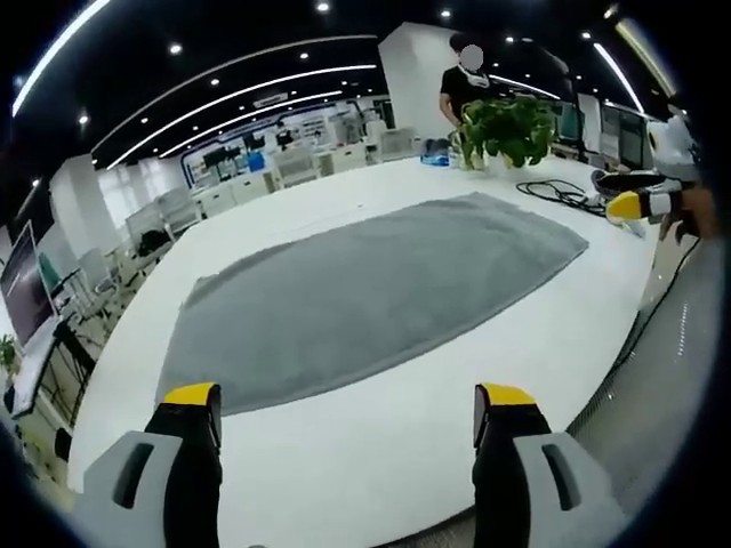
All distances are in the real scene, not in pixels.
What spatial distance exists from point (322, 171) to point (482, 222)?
2617 millimetres

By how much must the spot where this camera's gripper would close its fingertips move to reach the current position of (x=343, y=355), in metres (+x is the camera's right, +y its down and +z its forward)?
(-0.014, 0.027, 0.110)

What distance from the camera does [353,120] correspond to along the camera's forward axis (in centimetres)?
313.8

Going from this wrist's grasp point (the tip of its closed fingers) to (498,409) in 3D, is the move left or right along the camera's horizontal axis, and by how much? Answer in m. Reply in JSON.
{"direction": "right", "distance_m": 0.059}

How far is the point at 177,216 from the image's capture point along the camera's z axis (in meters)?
2.176

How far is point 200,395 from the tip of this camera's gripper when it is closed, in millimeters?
81

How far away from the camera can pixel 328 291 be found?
1.072 ft

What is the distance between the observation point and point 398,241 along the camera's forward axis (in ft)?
1.338

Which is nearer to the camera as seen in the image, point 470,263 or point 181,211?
point 470,263

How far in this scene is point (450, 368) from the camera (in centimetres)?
19.8

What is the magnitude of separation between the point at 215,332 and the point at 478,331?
334mm

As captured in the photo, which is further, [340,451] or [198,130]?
[198,130]

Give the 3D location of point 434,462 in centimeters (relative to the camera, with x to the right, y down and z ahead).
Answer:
(5.5, 13.5, 13.2)

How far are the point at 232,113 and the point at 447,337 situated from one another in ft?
22.271

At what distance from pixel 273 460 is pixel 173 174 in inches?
280.94

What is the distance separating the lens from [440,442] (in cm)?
14.5

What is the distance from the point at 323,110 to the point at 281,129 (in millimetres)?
1193

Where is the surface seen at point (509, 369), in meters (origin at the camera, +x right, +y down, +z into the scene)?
(0.137, 0.084, 0.179)

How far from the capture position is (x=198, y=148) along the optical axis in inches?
180.29

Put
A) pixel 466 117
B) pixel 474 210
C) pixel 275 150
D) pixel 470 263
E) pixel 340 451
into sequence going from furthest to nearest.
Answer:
pixel 275 150 > pixel 466 117 > pixel 474 210 > pixel 470 263 > pixel 340 451

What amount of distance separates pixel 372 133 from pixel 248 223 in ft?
9.630

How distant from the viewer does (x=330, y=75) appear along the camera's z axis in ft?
14.443

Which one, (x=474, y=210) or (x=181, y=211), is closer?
(x=474, y=210)

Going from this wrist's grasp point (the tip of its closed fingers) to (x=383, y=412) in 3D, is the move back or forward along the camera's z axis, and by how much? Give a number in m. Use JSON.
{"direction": "forward", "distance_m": 0.053}

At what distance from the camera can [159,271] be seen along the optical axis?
1.877 feet

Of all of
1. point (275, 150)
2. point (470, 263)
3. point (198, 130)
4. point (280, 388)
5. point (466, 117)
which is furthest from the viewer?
point (198, 130)

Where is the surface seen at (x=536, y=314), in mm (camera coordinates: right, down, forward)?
(200, 41, 219)
